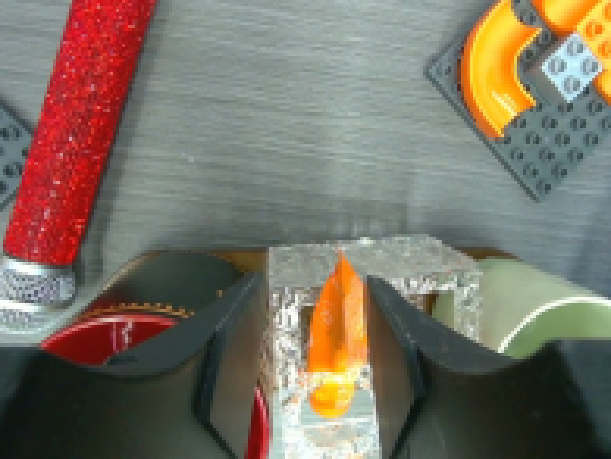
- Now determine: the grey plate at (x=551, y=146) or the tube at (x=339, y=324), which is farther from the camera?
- The grey plate is the farther one.
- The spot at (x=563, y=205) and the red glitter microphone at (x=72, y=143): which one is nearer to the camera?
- The red glitter microphone at (x=72, y=143) is closest.
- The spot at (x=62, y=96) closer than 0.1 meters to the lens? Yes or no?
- No
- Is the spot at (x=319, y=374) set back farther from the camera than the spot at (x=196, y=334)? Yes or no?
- Yes
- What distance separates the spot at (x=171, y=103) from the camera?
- Depth: 0.272 meters.
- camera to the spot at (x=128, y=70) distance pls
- Depth: 0.248 meters.
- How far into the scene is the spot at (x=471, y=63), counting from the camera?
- 0.255 meters from the camera.
